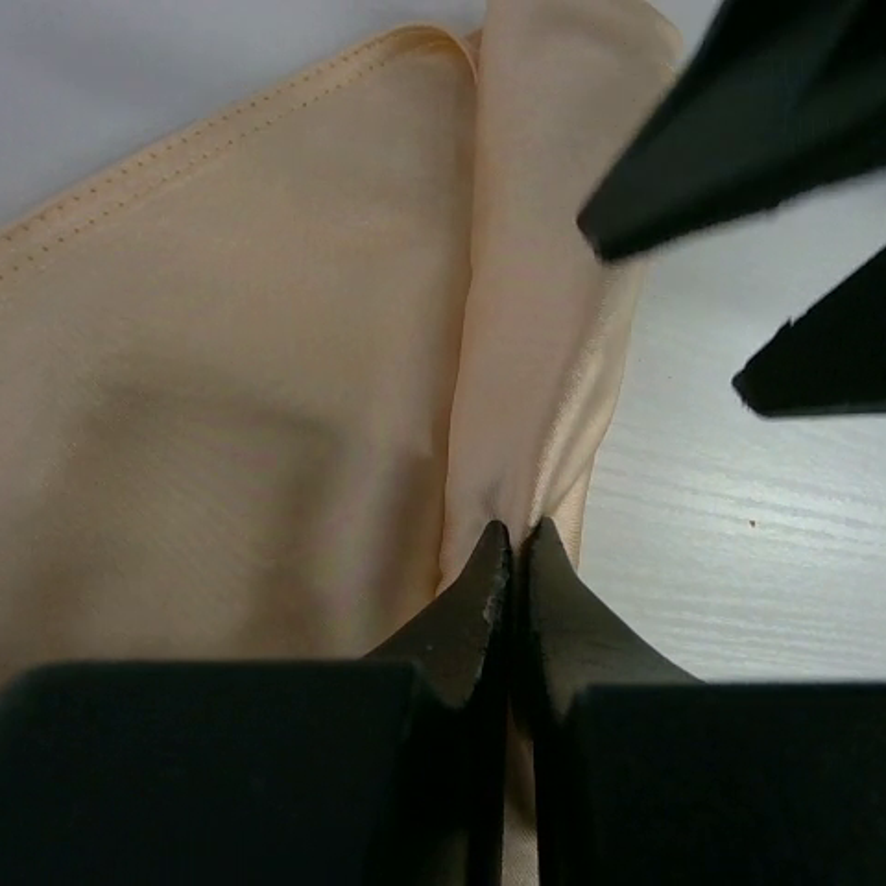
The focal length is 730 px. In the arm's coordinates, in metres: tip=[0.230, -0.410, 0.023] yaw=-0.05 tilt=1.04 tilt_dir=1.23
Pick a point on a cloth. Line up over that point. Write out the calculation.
Cloth: at (240, 392)
Going straight down, the gripper lands at: (477, 534)
Gap right in the picture ≈ -0.053 m
Gap up in the picture ≈ 0.029 m
Picture right, in the arm's axes = (cos(yaw), sin(yaw)) = (cos(-0.05), sin(-0.05)) = (0.999, -0.050)
Picture up, in the arm's axes = (-sin(yaw), cos(yaw)) = (0.050, 0.999)
Move = gap right × picture right + gap up × picture up = -0.053 × (0.999, -0.050) + 0.029 × (0.050, 0.999) = (-0.051, 0.032) m
New position = tip + move = (0.230, -0.410) + (-0.051, 0.032) = (0.179, -0.378) m
Length of the move = √((-0.051)² + 0.032²) = 0.060 m
Lined up before moving (within 0.02 m)? 0.060 ≥ 0.02, so no
